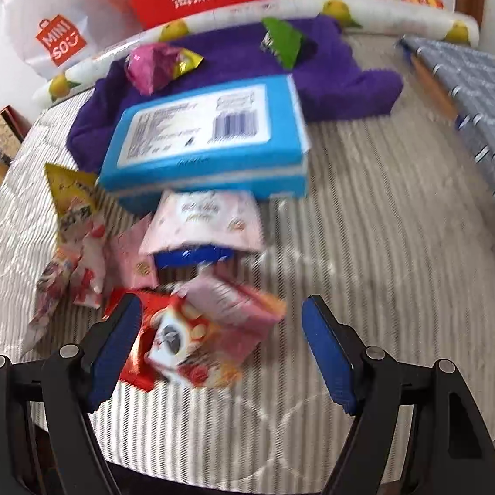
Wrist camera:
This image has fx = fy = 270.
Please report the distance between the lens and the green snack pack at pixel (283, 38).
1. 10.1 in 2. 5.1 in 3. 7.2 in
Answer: 1
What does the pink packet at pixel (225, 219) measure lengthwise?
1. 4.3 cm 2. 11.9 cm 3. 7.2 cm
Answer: 3
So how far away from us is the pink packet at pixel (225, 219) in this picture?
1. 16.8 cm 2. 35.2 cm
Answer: 1
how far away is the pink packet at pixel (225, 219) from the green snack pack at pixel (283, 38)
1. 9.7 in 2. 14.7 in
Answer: 1
